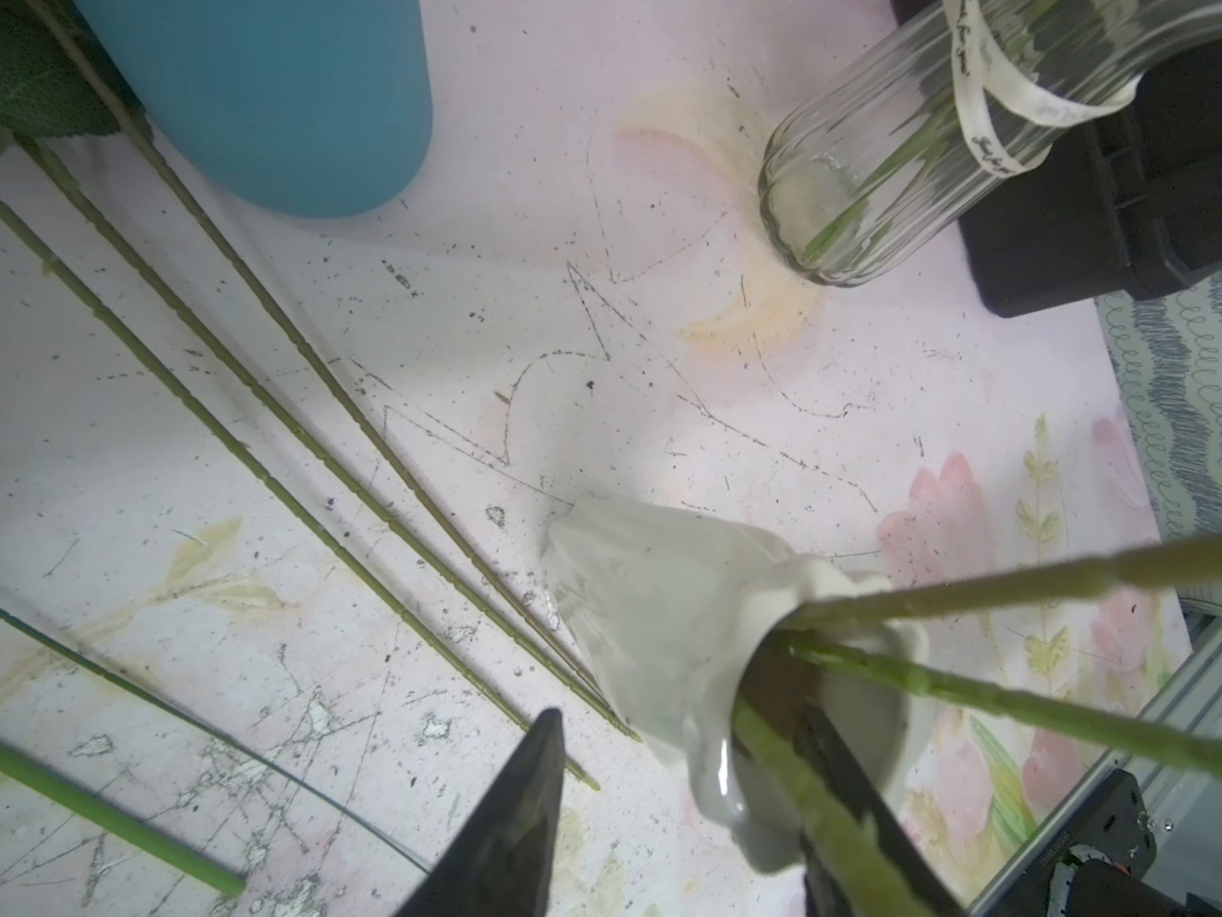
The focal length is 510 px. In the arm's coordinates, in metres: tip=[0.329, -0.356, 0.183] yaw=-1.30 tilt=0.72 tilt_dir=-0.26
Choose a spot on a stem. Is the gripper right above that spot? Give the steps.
Stem: at (136, 829)
Spot straight below the gripper: (679, 736)
Gap right in the picture ≈ -0.137 m
Gap up in the picture ≈ -0.065 m
Picture right, in the arm's axes = (cos(yaw), sin(yaw)) = (cos(-1.30), sin(-1.30)) = (0.267, -0.964)
Picture up, in the arm's axes = (-sin(yaw), cos(yaw)) = (0.964, 0.267)
Move = gap right · picture right + gap up · picture up = -0.137 · (0.267, -0.964) + (-0.065) · (0.964, 0.267) = (-0.099, 0.115) m
New position = tip + move = (0.329, -0.356) + (-0.099, 0.115) = (0.230, -0.241) m
Distance to move = √((-0.099)² + 0.115²) = 0.152 m
Lined up (within 0.02 m)? 0.152 ≥ 0.02, so no
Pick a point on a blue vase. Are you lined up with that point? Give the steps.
Blue vase: at (284, 90)
Spot straight below the gripper: (679, 736)
Gap right in the picture ≈ -0.093 m
Gap up in the picture ≈ 0.156 m
Picture right, in the arm's axes = (cos(yaw), sin(yaw)) = (cos(-1.30), sin(-1.30)) = (0.267, -0.964)
Picture up, in the arm's axes = (-sin(yaw), cos(yaw)) = (0.964, 0.267)
Move = gap right · picture right + gap up · picture up = -0.093 · (0.267, -0.964) + 0.156 · (0.964, 0.267) = (0.126, 0.131) m
New position = tip + move = (0.329, -0.356) + (0.126, 0.131) = (0.455, -0.225) m
Distance to move = √(0.126² + 0.131²) = 0.182 m
Lined up (within 0.02 m)? 0.182 ≥ 0.02, so no
